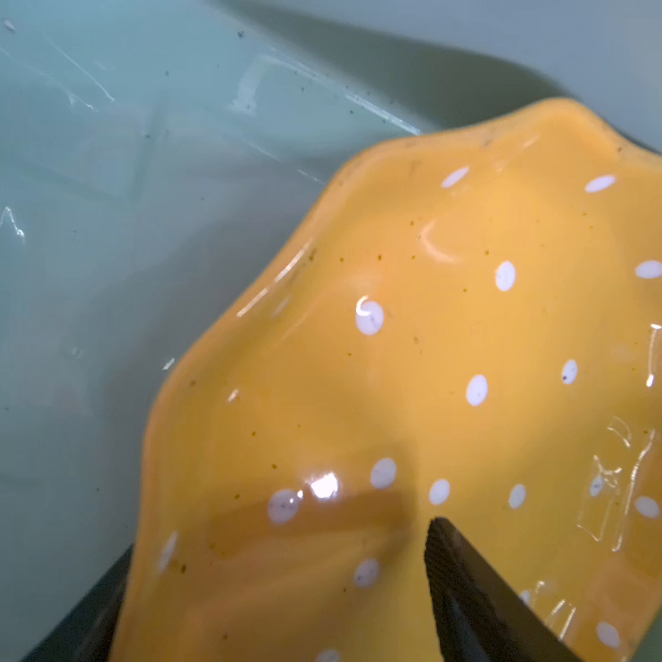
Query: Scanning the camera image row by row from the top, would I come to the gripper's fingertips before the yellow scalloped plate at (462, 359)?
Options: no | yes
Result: no
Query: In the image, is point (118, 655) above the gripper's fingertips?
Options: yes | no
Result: no
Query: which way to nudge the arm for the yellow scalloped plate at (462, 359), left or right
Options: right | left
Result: right
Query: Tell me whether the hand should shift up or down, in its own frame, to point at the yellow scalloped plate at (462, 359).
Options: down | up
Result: up
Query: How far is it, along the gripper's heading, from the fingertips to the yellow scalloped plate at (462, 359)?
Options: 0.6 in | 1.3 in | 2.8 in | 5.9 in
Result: 1.3 in
